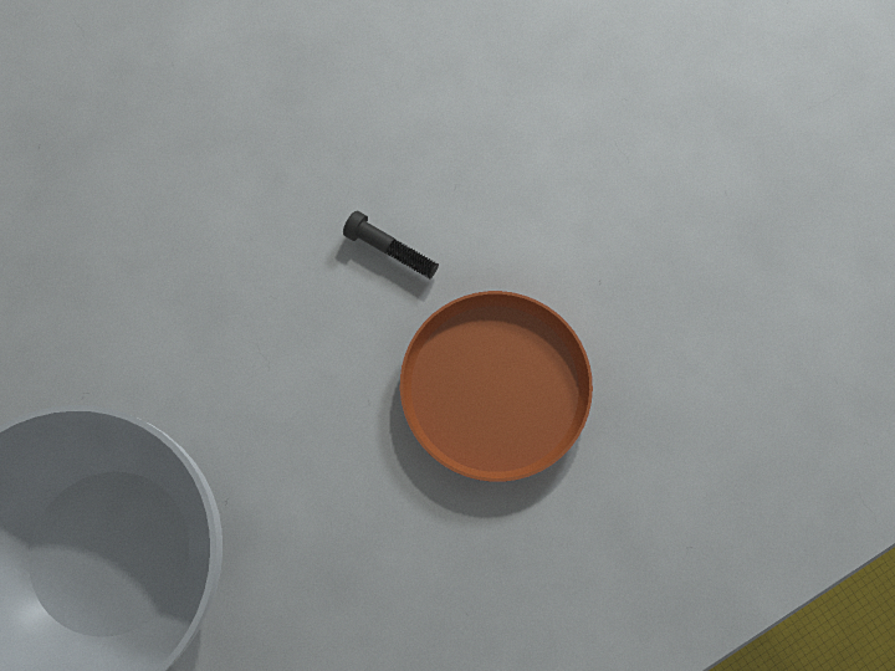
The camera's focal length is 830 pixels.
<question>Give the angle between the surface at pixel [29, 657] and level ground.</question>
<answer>56°</answer>
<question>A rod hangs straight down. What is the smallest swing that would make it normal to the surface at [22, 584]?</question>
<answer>43°</answer>
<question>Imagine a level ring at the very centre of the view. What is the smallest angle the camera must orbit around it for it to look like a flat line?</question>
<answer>77°</answer>
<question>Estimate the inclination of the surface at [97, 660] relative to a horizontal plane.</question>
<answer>49°</answer>
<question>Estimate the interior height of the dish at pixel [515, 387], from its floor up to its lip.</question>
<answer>0.4 in</answer>
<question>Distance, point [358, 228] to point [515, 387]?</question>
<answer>4.6 in</answer>
